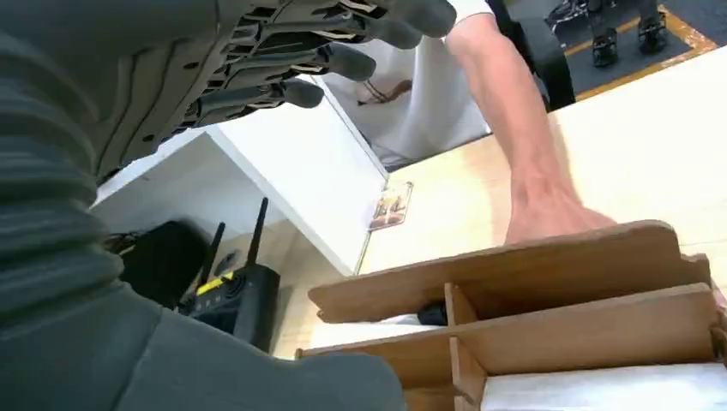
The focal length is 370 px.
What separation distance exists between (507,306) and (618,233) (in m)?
0.07

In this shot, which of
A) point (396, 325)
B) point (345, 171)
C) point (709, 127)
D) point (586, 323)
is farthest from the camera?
point (345, 171)

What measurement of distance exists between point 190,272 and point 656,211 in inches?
28.16

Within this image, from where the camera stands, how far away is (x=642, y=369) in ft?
0.51

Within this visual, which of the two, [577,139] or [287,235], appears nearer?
[577,139]

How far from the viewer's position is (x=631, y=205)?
0.31 m

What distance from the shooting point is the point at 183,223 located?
0.71 meters

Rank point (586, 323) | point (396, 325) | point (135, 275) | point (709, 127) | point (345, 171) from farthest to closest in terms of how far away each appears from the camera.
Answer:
1. point (135, 275)
2. point (345, 171)
3. point (709, 127)
4. point (396, 325)
5. point (586, 323)

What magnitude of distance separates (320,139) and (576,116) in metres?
0.30

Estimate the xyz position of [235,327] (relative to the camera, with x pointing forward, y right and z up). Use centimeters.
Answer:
(42.4, -14.4, -13.6)

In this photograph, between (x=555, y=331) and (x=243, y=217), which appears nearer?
(x=555, y=331)

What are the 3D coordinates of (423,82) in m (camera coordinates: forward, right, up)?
(0.712, 0.119, 0.240)

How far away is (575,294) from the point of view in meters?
0.17

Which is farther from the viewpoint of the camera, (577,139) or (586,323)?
(577,139)

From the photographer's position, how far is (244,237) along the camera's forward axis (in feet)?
2.26

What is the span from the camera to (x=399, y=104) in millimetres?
763

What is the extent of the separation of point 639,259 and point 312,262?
0.41 meters

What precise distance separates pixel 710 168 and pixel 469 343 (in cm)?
27.8

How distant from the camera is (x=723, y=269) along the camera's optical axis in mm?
242

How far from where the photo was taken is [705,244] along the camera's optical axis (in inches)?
10.19

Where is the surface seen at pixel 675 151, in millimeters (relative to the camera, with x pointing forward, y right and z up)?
(328, 279, 50)

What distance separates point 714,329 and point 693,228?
18.1 centimetres

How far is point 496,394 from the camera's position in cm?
17.5
